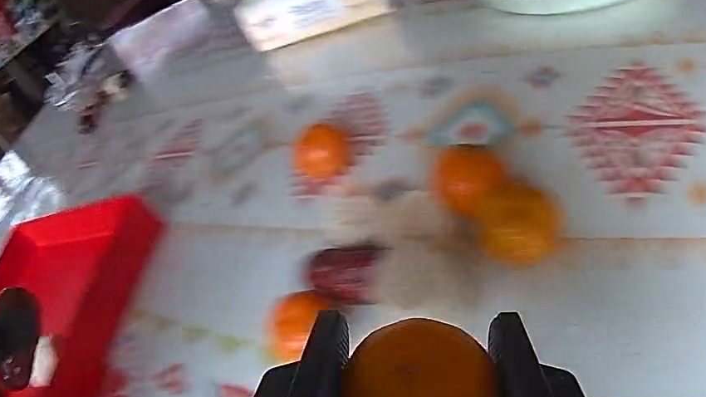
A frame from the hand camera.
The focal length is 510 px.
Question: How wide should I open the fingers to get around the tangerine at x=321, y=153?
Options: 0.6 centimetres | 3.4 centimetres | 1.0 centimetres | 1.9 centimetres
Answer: 3.4 centimetres

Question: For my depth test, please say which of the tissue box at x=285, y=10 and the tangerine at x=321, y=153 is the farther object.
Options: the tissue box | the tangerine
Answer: the tissue box

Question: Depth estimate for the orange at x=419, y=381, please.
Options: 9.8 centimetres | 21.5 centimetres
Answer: 9.8 centimetres

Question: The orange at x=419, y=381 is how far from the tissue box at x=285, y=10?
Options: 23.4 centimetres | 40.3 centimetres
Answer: 40.3 centimetres

